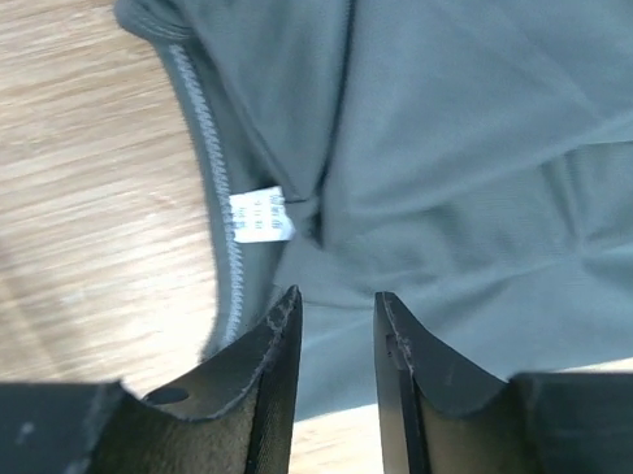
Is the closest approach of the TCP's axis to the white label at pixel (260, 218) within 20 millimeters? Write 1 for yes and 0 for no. 0
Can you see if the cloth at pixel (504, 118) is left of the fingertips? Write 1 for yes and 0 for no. 0
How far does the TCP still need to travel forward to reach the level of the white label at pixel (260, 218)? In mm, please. 61 millimeters
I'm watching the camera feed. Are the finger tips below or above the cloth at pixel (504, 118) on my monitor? below
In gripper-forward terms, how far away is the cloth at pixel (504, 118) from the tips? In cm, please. 7.5 centimeters
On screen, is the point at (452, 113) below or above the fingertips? above
